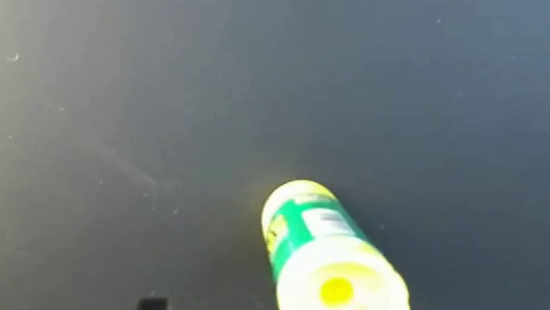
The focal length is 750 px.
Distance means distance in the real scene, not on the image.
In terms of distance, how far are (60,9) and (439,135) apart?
0.147m

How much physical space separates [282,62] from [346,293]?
0.361 feet

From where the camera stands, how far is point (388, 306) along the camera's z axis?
7.67 inches

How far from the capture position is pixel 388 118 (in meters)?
0.285

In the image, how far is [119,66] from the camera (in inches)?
10.90

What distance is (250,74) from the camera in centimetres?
28.0

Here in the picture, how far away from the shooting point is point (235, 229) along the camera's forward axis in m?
0.287

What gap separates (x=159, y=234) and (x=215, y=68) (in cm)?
6.6

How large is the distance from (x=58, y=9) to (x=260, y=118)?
0.083 meters

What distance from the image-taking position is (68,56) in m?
0.275

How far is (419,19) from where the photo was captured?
0.282m

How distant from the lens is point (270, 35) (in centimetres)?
27.9

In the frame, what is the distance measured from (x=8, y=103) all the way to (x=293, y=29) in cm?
10.8

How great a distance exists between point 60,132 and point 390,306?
14.7 cm

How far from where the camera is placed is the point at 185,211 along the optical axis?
28.4cm

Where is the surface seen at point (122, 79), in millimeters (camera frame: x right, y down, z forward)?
(-56, -27, 278)

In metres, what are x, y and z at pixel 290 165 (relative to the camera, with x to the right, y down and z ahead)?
(0.006, 0.004, 0.285)

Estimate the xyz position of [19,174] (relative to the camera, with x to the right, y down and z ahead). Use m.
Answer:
(-0.097, 0.007, 0.279)
